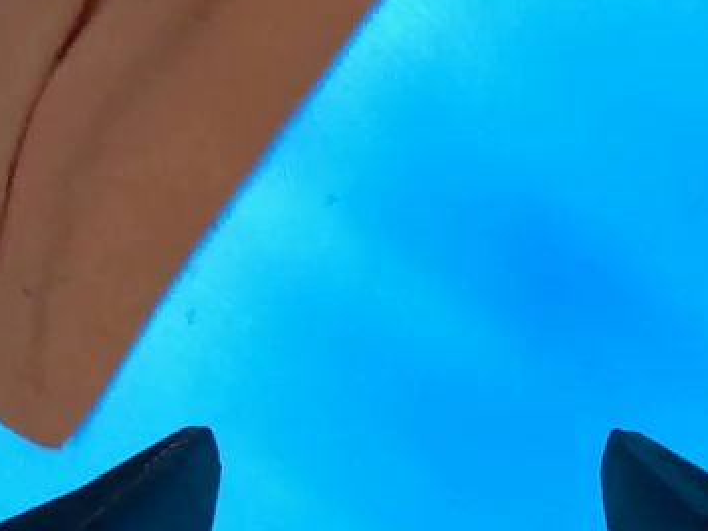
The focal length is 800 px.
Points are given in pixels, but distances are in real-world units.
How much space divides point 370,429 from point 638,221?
12.7cm

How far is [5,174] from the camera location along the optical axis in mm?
277

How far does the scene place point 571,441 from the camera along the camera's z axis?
30.5 centimetres

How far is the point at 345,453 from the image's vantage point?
308 mm

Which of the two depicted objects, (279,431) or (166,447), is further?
(279,431)

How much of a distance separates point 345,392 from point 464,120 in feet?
0.359

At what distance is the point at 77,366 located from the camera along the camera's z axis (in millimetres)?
298

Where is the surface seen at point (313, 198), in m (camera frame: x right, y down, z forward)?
(-0.014, -0.023, 0.284)

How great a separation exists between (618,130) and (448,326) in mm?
92

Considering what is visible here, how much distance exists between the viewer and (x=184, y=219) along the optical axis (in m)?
0.285

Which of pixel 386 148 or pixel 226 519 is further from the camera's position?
pixel 226 519

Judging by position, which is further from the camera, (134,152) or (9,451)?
(9,451)

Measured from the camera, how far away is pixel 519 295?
291 mm

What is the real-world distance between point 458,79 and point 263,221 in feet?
0.273

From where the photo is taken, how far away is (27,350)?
296 mm

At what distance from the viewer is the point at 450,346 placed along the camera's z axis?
0.972ft

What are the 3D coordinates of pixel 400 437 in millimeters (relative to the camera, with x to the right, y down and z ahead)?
(18, 67, 306)

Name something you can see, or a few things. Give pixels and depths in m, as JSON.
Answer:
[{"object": "strip", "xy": [115, 186], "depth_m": 0.280}]
